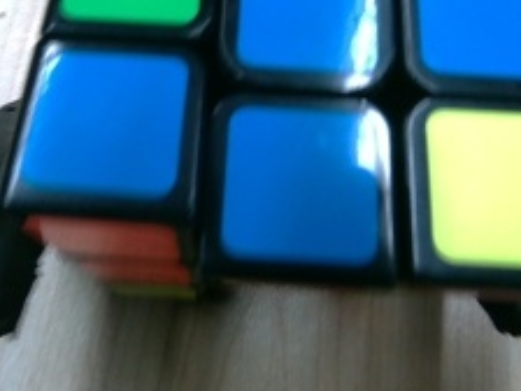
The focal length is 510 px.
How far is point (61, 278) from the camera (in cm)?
10.2
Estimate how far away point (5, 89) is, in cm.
11.7
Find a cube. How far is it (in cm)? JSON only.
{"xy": [305, 40], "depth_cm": 6.1}
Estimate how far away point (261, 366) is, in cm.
9.5
